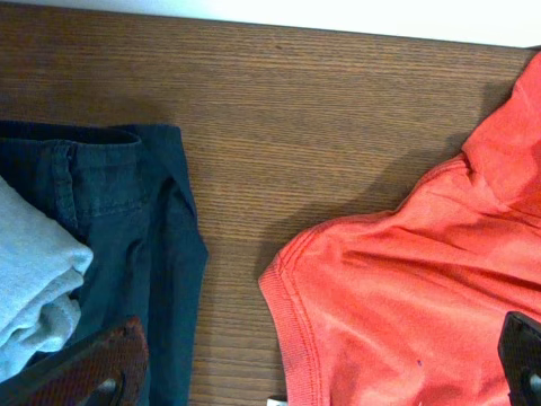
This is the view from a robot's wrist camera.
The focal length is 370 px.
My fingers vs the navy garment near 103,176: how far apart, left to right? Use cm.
11.5 centimetres left.
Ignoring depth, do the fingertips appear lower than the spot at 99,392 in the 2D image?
No.
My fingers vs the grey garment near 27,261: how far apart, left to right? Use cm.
12.8 centimetres left.
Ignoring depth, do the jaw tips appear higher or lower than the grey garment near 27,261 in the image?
Lower.
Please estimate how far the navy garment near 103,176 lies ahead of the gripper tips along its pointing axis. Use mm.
About 104 millimetres.
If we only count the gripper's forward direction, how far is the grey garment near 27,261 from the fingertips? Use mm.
About 58 millimetres.
